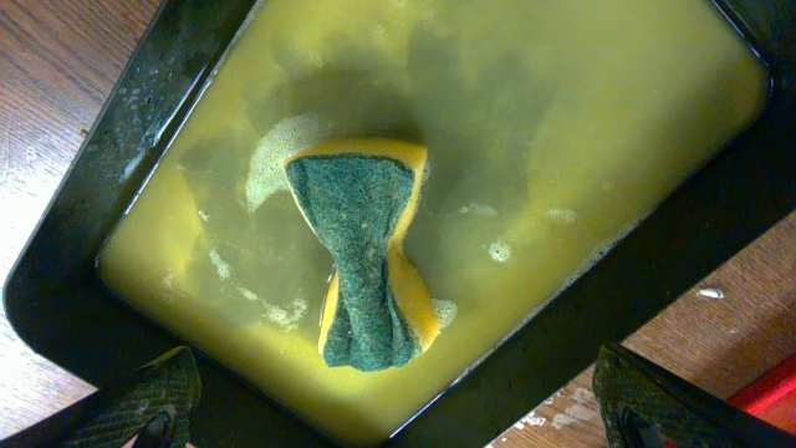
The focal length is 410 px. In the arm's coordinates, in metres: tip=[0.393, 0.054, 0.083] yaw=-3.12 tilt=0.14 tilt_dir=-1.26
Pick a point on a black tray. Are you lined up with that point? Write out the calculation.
Black tray: pixel (78, 327)
Where the gripper would land: (404, 238)
Error right in the picture: about -0.139 m
Error up in the picture: about -0.036 m
Picture right, in the arm's axes = (cos(yaw), sin(yaw)) = (cos(-3.12), sin(-3.12)) = (-1.000, -0.022)
Picture up, in the arm's axes = (-sin(yaw), cos(yaw)) = (0.022, -1.000)
Move = error right * picture right + error up * picture up = -0.139 * (-1.000, -0.022) + (-0.036) * (0.022, -1.000) = (0.138, 0.039) m
Goal = tip + move = (0.393, 0.054) + (0.138, 0.039) = (0.531, 0.093) m
Length of the move = sqrt(0.138^2 + 0.039^2) = 0.143 m
Lined up (within 0.02 m)? 0.143 >= 0.02, so no
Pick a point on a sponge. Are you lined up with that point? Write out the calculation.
Sponge: pixel (355, 178)
Where the gripper would land: (404, 238)
Error right in the picture: about -0.012 m
Error up in the picture: about 0.038 m
Picture right, in the arm's axes = (cos(yaw), sin(yaw)) = (cos(-3.12), sin(-3.12)) = (-1.000, -0.022)
Picture up, in the arm's axes = (-sin(yaw), cos(yaw)) = (0.022, -1.000)
Move = error right * picture right + error up * picture up = -0.012 * (-1.000, -0.022) + 0.038 * (0.022, -1.000) = (0.013, -0.038) m
Goal = tip + move = (0.393, 0.054) + (0.013, -0.038) = (0.406, 0.016) m
Length of the move = sqrt(0.013^2 + (-0.038)^2) = 0.040 m
Lined up (within 0.02 m)? 0.040 >= 0.02, so no
